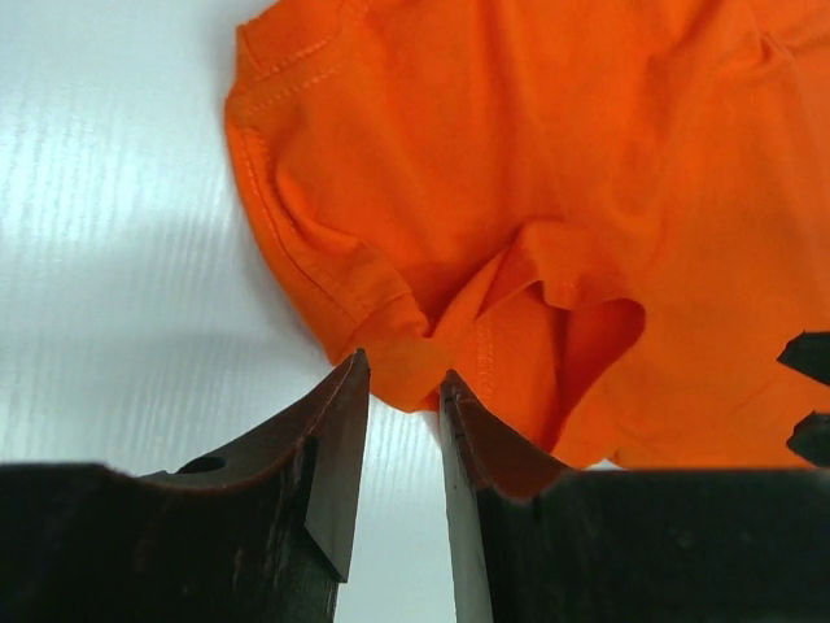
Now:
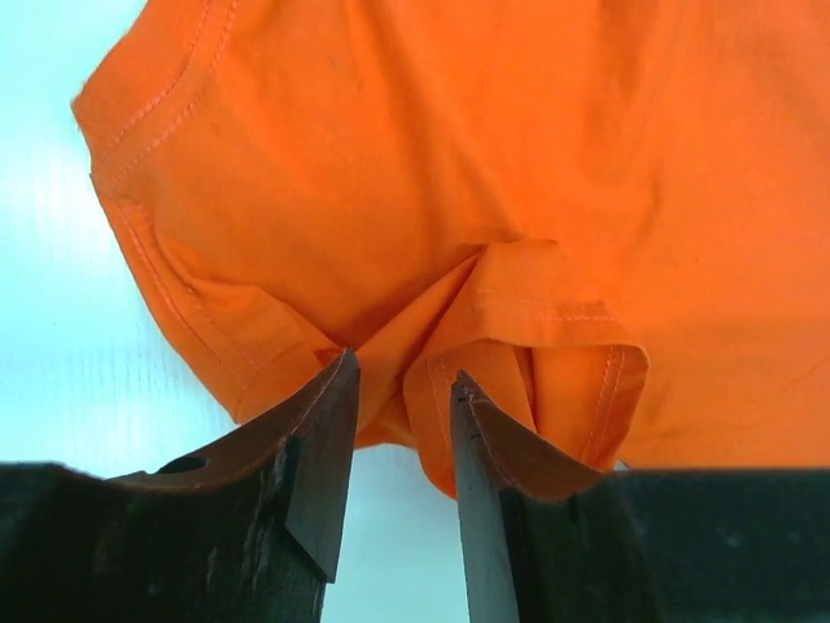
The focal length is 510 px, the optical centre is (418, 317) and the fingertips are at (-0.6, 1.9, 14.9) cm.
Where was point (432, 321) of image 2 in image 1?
[493, 286]
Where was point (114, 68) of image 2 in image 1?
[298, 4]
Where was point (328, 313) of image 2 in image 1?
[416, 270]
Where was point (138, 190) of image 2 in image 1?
[271, 123]
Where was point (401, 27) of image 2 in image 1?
[512, 37]
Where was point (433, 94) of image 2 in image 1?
[526, 96]
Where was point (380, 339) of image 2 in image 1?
[455, 300]
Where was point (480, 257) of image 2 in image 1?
[534, 233]
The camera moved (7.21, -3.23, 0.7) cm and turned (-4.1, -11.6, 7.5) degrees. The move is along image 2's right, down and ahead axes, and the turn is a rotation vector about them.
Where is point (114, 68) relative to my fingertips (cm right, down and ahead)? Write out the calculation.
In image 1: (298, 4)
Lens distortion: small
With the camera's turn undone = (298, 4) rotated by (4.1, 11.6, -7.5) degrees = (358, -24)
Parallax in x = 358 - 114 = 244 px
Pixels from centre = 358 - 418 = -60 px
Depth = (focal length * move right - pixels from centre * move ahead) / parallax = (510 * 7.21 - (-60) * 0.7) / 244 = (3677.1 - (-42)) / 244 = 3719.1 / 244 = 15.2 cm
Right of the camera ≈ -9.2 cm
Down from the camera ≈ -7.6 cm
From the fingertips = (right, down, depth) - fingertips = (-9.2, -7.6, 15.2) - (-0.6, 1.9, 14.9) = (-8.6, -9.5, 0.3) cm
Is that point where the fingertips would close? no
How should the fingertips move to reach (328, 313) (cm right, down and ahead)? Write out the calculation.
In image 1: (416, 270)
Lens distortion: small
With the camera's turn undone = (416, 270) rotated by (4.1, 11.6, -7.5) degrees = (512, 225)
Parallax in x = 512 - 328 = 184 px
Pixels from centre = 512 - 418 = 94 px
Depth = (focal length * move right - pixels from centre * move ahead) / parallax = (510 * 7.21 - 94 * 0.7) / 184 = (3677.1 - 65.8) / 184 = 3611.3 / 184 = 19.6 cm
Right of the camera = (x - centre x) * depth / focal length = (328 - 418) * 19.6 / 510 = -3.5 cm
Down from the camera = (y - centre y) * depth / focal length = (313 - 317) * 19.6 / 510 = -0.2 cm
From the fingertips = (right, down, depth) - fingertips = (-3.5, -0.2, 19.6) - (-0.6, 1.9, 14.9) = (-2.9, -2.1, 4.7) cm
Is that point where the fingertips would close? no
